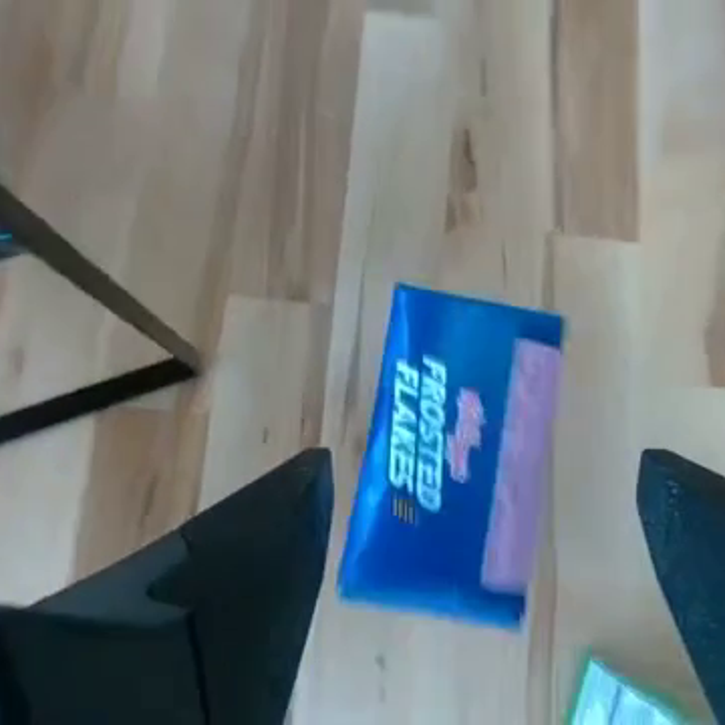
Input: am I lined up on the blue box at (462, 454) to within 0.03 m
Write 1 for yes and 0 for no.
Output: 1
